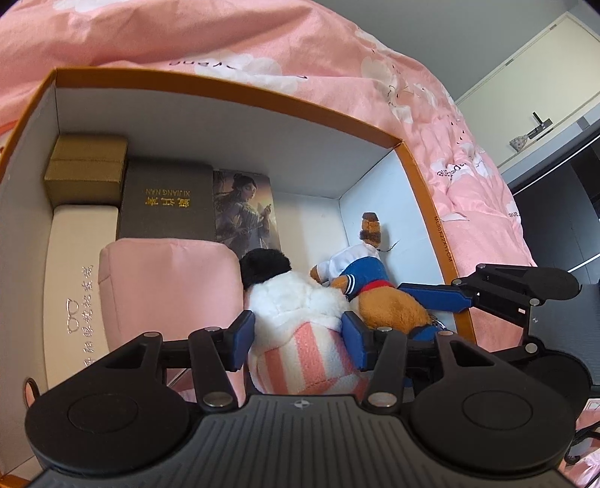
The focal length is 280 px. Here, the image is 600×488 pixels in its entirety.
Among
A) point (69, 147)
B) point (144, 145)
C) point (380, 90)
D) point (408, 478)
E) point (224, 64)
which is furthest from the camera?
point (380, 90)

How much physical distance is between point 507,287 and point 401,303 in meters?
0.080

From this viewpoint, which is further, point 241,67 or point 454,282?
point 241,67

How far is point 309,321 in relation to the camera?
14.2 cm

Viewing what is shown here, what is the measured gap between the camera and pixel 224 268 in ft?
0.533

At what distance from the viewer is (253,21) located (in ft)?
0.903

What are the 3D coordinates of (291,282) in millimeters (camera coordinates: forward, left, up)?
(157, 5, -18)

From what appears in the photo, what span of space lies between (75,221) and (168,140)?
9.1 centimetres

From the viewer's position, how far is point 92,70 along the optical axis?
10.5 cm

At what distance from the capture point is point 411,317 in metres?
0.167

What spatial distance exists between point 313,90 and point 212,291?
27.1cm

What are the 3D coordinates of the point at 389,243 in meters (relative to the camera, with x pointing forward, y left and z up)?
(0.261, -0.087, 0.008)

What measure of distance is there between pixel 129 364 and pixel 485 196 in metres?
0.649

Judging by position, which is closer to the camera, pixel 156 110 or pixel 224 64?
pixel 156 110

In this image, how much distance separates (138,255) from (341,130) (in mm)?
182

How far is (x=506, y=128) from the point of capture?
158.8 cm

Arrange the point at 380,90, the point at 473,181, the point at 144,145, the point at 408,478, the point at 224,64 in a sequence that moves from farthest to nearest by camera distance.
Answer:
the point at 473,181
the point at 380,90
the point at 224,64
the point at 144,145
the point at 408,478

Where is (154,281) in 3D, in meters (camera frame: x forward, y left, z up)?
(0.138, 0.080, -0.017)

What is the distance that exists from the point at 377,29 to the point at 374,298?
204.5 centimetres

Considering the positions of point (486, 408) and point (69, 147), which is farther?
point (69, 147)

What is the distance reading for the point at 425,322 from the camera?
0.169 m

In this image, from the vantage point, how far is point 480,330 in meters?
0.266

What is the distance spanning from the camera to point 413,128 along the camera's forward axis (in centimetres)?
53.4
